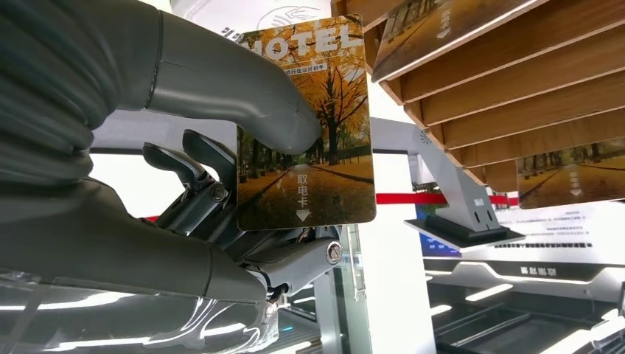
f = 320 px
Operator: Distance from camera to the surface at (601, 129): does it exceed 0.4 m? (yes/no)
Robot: no
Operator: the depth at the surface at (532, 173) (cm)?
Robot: ~18.3 cm
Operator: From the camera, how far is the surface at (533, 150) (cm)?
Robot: ~18.6 cm
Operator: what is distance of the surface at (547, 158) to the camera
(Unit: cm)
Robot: ~18.1 cm
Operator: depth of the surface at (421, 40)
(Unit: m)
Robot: ~0.101 m
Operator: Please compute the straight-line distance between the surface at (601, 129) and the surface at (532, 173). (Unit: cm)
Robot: ~3.7 cm
